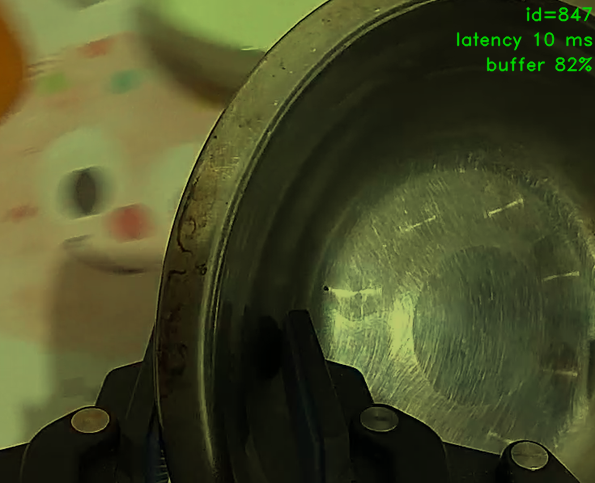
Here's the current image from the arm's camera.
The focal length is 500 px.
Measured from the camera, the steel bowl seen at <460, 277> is 144 mm away.
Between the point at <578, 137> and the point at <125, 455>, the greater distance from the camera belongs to the point at <578, 137>.
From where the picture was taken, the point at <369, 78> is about 105 mm away.
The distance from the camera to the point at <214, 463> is 80 mm.
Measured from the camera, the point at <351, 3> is 91 mm away.
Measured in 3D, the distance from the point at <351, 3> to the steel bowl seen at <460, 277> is 87 mm.
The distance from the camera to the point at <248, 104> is 87 mm.
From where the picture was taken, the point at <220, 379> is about 86 mm away.
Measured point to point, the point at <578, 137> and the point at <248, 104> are 110 mm apart.
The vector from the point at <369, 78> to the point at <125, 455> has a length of 89 mm.
